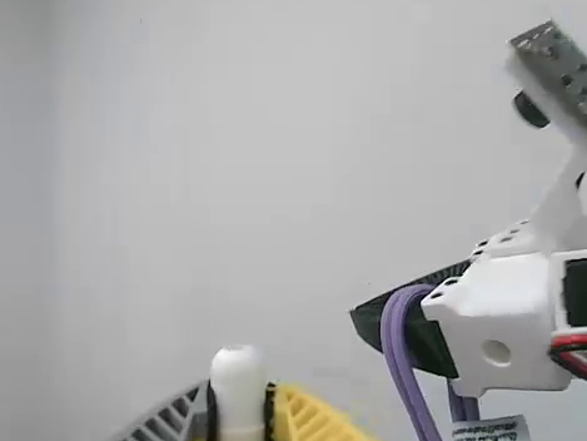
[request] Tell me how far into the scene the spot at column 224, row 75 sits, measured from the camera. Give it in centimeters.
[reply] 125.3 cm.
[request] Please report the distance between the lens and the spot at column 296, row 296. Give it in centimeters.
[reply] 107.9 cm.
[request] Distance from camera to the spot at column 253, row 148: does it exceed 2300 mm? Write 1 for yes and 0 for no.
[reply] 0
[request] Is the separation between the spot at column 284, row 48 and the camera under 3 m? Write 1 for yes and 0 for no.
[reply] 1
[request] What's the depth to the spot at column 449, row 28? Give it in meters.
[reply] 0.876 m.
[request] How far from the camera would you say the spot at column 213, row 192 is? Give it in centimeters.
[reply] 126.2 cm.
